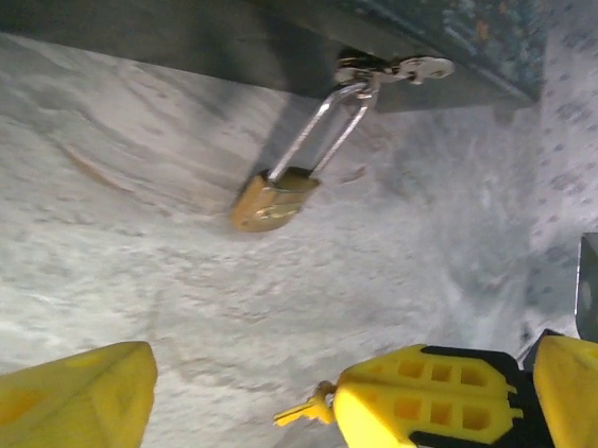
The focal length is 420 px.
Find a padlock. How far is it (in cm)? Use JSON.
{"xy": [278, 191], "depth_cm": 15.1}
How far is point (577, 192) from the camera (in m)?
0.655
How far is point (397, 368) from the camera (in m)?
0.167
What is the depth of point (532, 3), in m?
0.183
